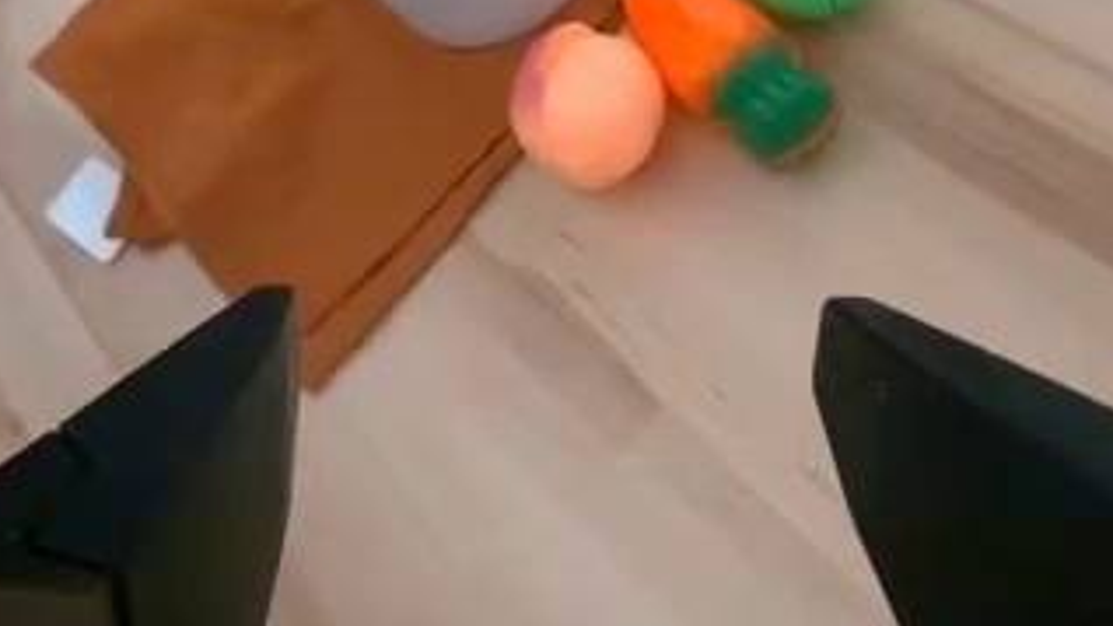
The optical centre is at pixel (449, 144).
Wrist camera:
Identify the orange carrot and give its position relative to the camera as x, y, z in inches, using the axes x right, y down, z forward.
(3.4, -1.4, 14.1)
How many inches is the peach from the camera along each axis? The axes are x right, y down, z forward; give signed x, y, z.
(1.9, -0.6, 14.3)
